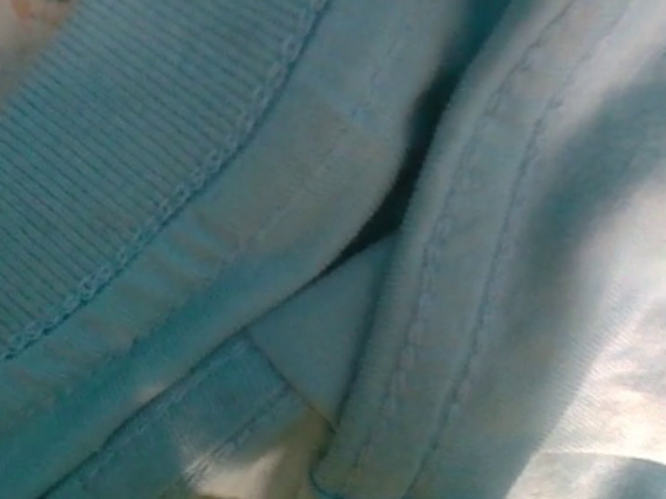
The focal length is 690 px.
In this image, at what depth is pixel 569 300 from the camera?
0.271 feet

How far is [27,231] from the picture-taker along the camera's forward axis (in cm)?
6.5

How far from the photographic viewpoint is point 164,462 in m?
0.07

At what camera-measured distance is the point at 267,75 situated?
0.221 feet

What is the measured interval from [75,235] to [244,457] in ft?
0.10

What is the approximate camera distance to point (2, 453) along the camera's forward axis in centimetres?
7.0

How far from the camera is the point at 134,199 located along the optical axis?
2.62 inches

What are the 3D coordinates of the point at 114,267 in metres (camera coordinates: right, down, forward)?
(-0.021, 0.002, 0.066)

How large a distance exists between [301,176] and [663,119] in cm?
4.6

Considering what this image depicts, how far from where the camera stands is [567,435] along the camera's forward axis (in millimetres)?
98

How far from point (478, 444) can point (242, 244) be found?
39mm

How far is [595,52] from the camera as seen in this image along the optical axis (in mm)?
77

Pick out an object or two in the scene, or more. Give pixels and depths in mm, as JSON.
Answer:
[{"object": "t-shirt", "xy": [348, 411], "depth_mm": 78}]

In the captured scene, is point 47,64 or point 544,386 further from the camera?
point 544,386

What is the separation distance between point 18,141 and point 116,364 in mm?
24

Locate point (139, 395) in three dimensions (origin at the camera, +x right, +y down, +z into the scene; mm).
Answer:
(-21, 16, 73)
